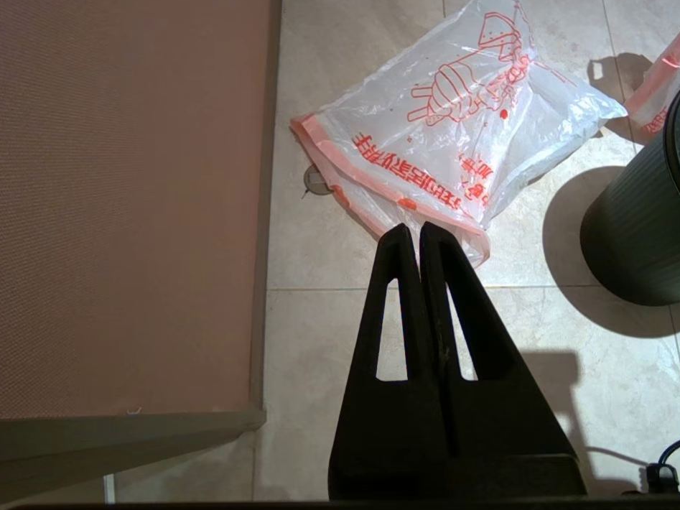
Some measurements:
Checking: how far is the new bag near x=452, y=131 from my camera right now in inches? Tell me briefly.
=> Depth: 28.6 inches.
What distance is the point at x=350, y=90 from the camera at in inches? Tell me briefly.
=> Around 29.8 inches.
Tell me the distance from the viewpoint to the point at x=250, y=209. Give it in inches. Tell me briefly.
=> Looks like 24.7 inches.
need distance the point at x=143, y=324 to the point at x=350, y=90
Give it in inches. Tell me briefly.
=> Approximately 21.2 inches.
I want to know how far the point at x=341, y=261 is from the camera. Give it in inches. Answer in a sentence.
=> It's roughly 27.6 inches from the lens.
Work out how far the point at x=197, y=485 is from the camera's viewpoint. Give it in inches. Tell me briefly.
=> 24.4 inches or so.
If I'm looking through this camera, how far away is the point at x=506, y=164 in inches? Tell me briefly.
=> About 28.2 inches.
In terms of distance from the camera, by what margin does the point at x=609, y=25 exceed the point at x=143, y=324 in inches? Tell me briefly.
=> Approximately 20.2 inches.
